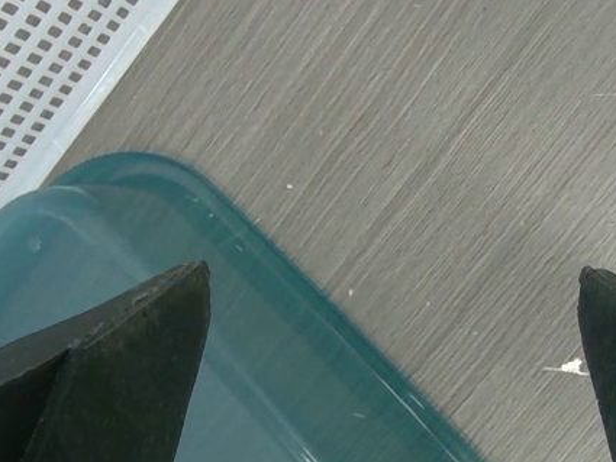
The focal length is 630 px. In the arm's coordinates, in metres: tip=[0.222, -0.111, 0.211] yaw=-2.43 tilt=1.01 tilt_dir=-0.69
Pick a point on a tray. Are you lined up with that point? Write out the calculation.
Tray: pixel (265, 343)
Where the gripper would land if it went straight down: (495, 274)
Gap right in the picture ≈ -0.135 m
Gap up in the picture ≈ -0.040 m
Picture right, in the arm's axes = (cos(yaw), sin(yaw)) = (cos(-2.43), sin(-2.43)) = (-0.757, -0.653)
Picture up, in the arm's axes = (-sin(yaw), cos(yaw)) = (0.653, -0.757)
Move = gap right × picture right + gap up × picture up = -0.135 × (-0.757, -0.653) + (-0.040) × (0.653, -0.757) = (0.076, 0.118) m
Goal = tip + move = (0.222, -0.111) + (0.076, 0.118) = (0.298, 0.007) m
Length of the move = √(0.076² + 0.118²) = 0.140 m
Lined up (within 0.02 m)? 0.140 ≥ 0.02, so no
